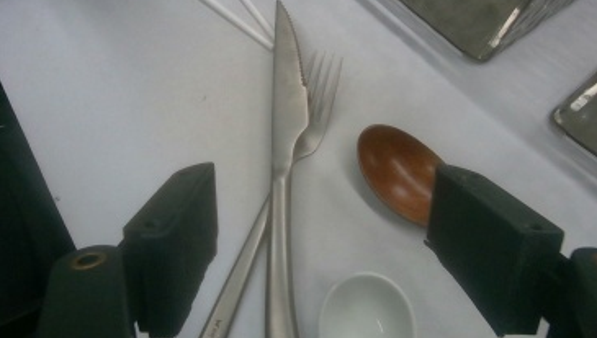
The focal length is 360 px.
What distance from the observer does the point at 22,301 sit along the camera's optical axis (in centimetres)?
19.7

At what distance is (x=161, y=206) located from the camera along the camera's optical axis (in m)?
0.077

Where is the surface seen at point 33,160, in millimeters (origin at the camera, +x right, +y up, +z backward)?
(-157, 5, -206)

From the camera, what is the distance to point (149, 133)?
0.700 feet

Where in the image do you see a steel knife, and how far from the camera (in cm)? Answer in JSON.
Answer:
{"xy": [287, 120], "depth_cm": 19.9}

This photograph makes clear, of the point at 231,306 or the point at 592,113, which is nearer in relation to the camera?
the point at 231,306

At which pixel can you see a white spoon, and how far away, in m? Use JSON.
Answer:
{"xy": [367, 315], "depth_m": 0.160}

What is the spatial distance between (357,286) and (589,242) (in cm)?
13.0

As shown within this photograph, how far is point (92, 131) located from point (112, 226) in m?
0.064

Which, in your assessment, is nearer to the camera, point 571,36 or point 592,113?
point 592,113

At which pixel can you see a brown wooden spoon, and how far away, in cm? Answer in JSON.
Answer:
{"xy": [393, 169], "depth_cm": 18.4}

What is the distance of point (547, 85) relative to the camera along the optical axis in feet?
0.752

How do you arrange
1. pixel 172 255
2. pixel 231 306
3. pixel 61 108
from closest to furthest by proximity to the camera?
pixel 172 255, pixel 231 306, pixel 61 108

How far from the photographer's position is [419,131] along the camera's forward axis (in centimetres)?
21.5

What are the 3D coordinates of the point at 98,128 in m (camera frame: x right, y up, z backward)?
(-0.123, 0.025, -0.215)

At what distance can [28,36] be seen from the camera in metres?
0.244

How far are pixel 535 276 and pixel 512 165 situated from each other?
15.9cm

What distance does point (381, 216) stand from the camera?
7.62 inches

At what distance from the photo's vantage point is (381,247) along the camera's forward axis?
0.613 ft

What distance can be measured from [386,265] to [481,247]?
110 millimetres

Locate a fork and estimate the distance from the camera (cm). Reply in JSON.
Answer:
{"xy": [319, 95], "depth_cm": 22.2}
